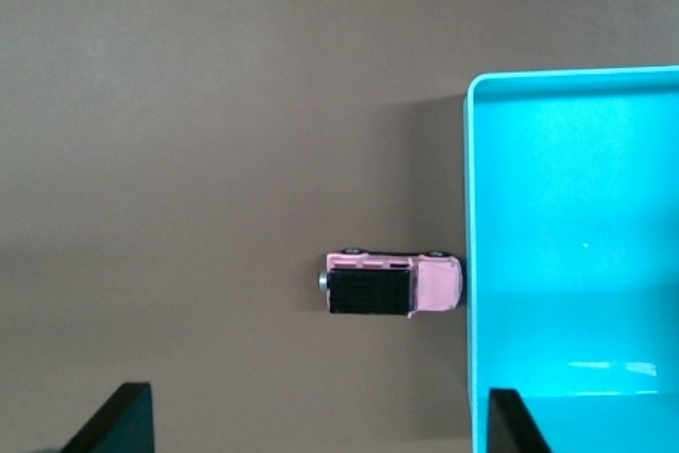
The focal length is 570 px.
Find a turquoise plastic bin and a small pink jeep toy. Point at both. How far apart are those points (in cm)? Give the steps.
Turquoise plastic bin: pixel (630, 187), depth ≈ 53.2 cm
Small pink jeep toy: pixel (361, 282), depth ≈ 50.5 cm
Gap in the image plane ≈ 26.5 cm
Depth gap = 53.2 − 50.5 = 2.7 cm
Total distance = √(gap in the image plane² + depth gap²) = √(26.5² + 2.7²) = 26.6 cm
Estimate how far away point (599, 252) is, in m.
0.54
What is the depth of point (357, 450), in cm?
57.8
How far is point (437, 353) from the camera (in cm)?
56.2
